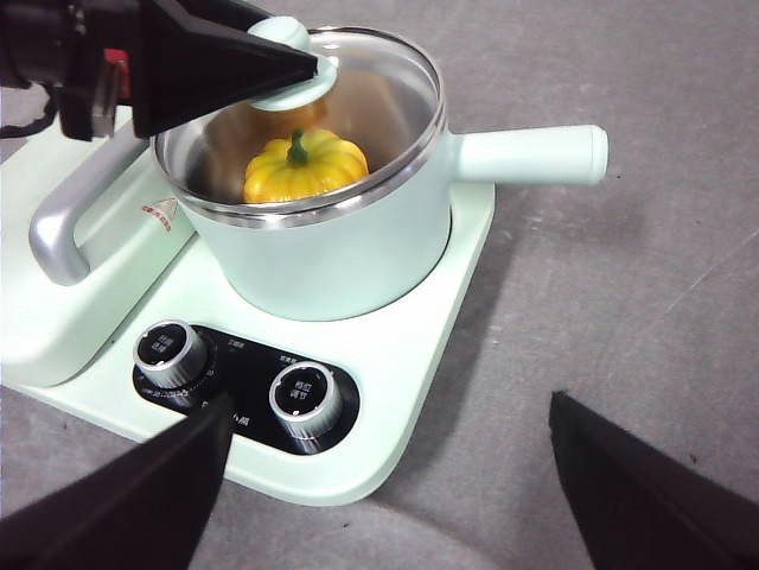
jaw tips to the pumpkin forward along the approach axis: 21.1 cm
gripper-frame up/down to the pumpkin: up 2.3 cm
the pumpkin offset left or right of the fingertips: left 4.9 cm
